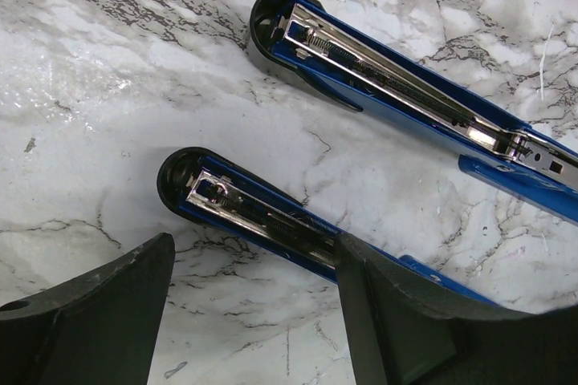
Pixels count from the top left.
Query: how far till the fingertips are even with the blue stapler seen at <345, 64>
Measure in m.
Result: 0.047
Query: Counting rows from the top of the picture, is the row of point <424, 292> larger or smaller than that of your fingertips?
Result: larger
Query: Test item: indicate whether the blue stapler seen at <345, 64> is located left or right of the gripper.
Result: right
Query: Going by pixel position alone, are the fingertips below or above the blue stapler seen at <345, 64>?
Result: below
